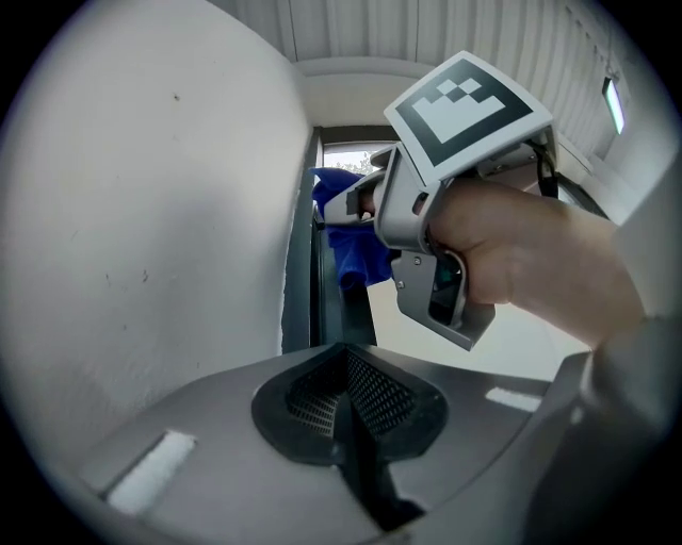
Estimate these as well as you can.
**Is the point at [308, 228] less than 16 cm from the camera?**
Nope

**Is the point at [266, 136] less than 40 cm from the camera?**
Yep

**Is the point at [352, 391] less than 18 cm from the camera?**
Yep

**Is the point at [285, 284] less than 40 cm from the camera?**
Yep

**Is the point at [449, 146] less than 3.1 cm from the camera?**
Nope

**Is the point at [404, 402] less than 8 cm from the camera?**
Yep

